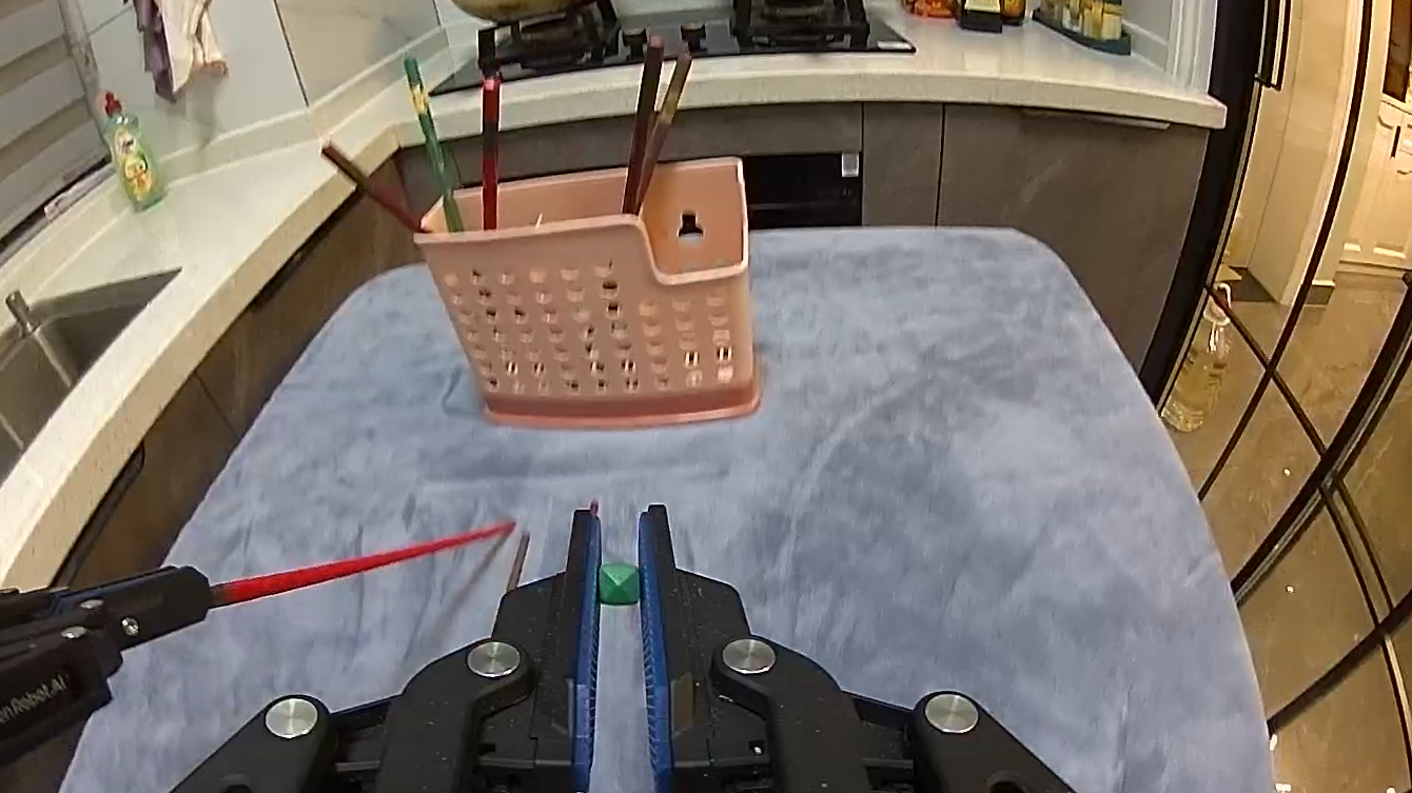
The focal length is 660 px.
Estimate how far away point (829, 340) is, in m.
0.45
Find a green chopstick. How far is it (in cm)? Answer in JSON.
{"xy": [415, 83], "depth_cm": 37.1}
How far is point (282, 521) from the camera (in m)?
0.40
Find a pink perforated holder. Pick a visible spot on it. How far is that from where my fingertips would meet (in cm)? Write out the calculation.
Where the fingertips would meet: at (627, 551), depth: about 12.9 cm
Pink perforated holder: at (591, 316), depth: about 36.9 cm
Forward = object depth - fingertip depth = 36.9 - 12.9 = 24.0 cm
Right of the fingertips: about -1.8 cm
Down from the fingertips: about -6.7 cm
Total distance = sqrt(forward^2 + right^2 + down^2) = sqrt(24.0^2 + (-1.8)^2 + (-6.7)^2) = 25.0 cm
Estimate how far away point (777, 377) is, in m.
0.43
